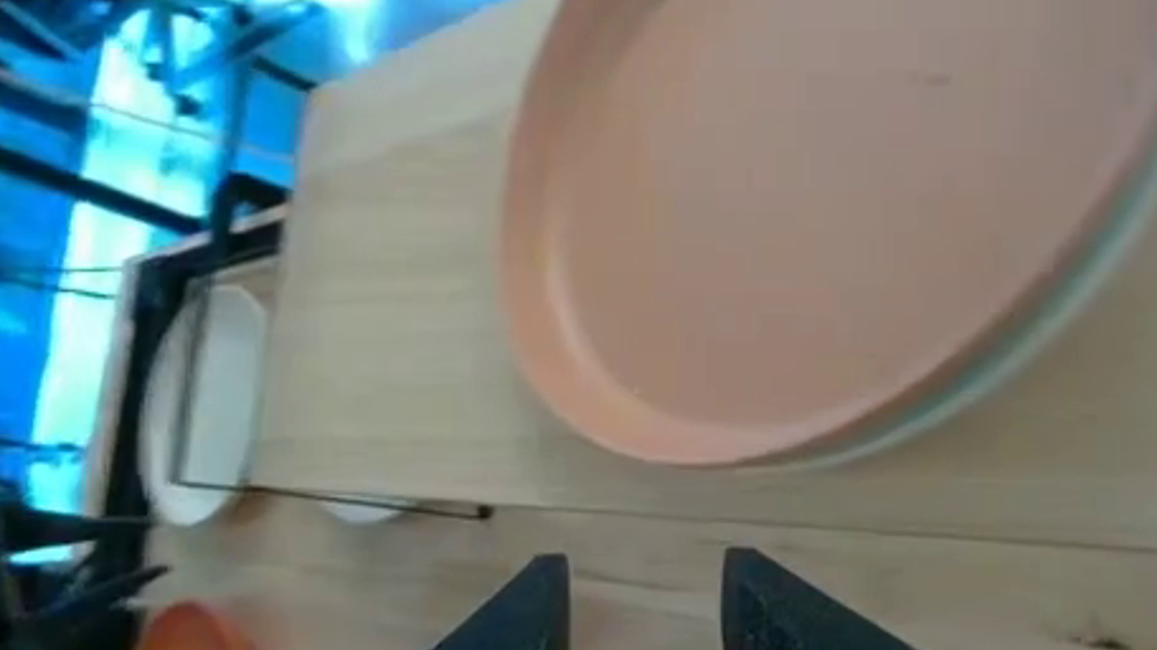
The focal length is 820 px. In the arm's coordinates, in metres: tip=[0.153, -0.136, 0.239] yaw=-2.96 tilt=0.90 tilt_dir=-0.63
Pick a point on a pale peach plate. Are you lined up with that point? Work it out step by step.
Pale peach plate: pixel (856, 194)
Spot straight below the gripper: (1058, 627)
Error right in the image ≈ -0.004 m
Error up in the image ≈ 0.106 m
Image right, in the arm's axes = (cos(yaw), sin(yaw)) = (cos(-2.96), sin(-2.96)) = (-0.984, -0.181)
Image up, in the arm's axes = (-sin(yaw), cos(yaw)) = (0.181, -0.984)
Move = error right × image right + error up × image up = -0.004 × (-0.984, -0.181) + 0.106 × (0.181, -0.984) = (0.023, -0.104) m
Target = tip + move = (0.153, -0.136) + (0.023, -0.104) = (0.176, -0.240) m
Distance to move = √(0.023² + (-0.104)²) = 0.107 m
Lined up (within 0.02 m)? 0.107 ≥ 0.02, so no
